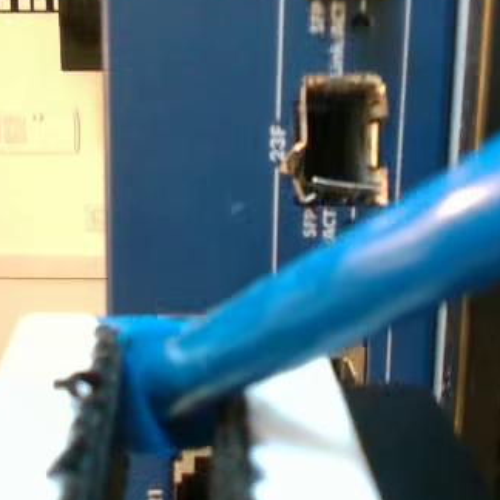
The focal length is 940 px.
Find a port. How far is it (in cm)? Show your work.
Pixel: (334, 168)
Edge pixels: (334, 76), (334, 204)
Size in the image = 204 - 76 = 128 px
True size ≈ 1.6 cm
Distance = focal length · true size / size in the image = 940 · 1.6 / 128 = 11.8 cm
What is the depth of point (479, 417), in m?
0.121
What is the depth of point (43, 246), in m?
2.933
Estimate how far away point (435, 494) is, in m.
0.077
